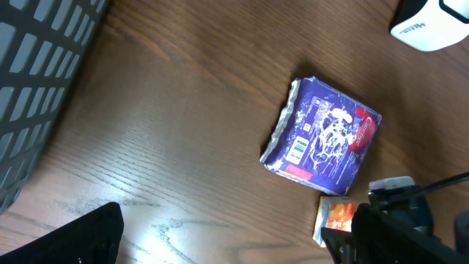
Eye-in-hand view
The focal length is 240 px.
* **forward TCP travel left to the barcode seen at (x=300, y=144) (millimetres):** 189
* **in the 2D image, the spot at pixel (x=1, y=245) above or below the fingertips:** below
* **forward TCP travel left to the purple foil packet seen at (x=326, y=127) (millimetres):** 202
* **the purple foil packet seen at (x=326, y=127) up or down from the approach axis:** down
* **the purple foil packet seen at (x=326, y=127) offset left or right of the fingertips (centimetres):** 11.4 to the right
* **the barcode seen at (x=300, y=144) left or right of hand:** right
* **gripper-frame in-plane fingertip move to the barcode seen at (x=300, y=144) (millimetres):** 81 to the right / 71 down
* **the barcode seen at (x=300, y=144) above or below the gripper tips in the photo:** above
